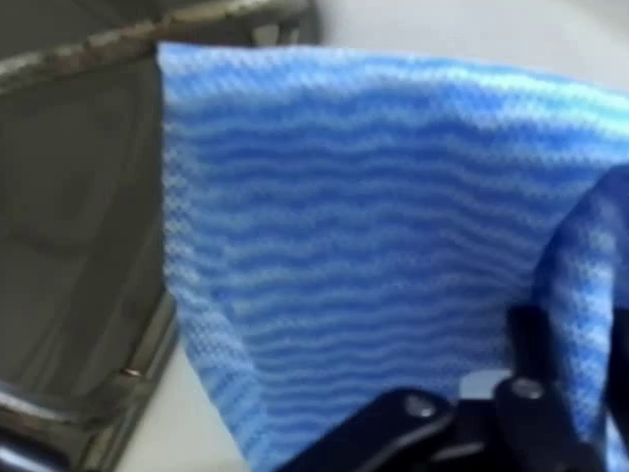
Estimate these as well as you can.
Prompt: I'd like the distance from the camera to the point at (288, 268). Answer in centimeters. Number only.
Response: 16.5

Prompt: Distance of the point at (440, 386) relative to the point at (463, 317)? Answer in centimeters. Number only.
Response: 2.2

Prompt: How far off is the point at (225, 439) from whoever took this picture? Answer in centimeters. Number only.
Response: 20.5

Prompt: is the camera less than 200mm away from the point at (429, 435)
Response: Yes

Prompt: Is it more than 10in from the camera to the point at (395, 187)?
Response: No

